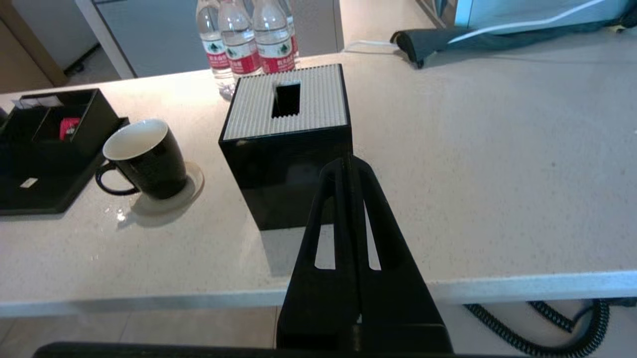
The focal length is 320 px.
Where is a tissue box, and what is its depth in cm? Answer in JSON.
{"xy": [286, 139], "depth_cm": 30.2}
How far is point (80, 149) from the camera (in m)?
0.540
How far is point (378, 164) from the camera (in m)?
0.483
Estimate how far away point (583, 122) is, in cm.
49.0
